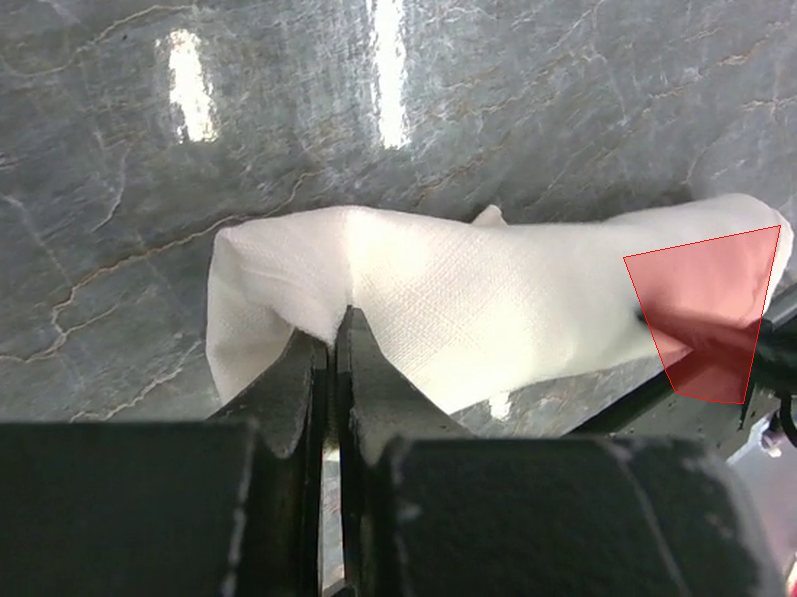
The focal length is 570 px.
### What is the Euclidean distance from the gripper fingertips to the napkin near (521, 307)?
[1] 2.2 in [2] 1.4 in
[1]

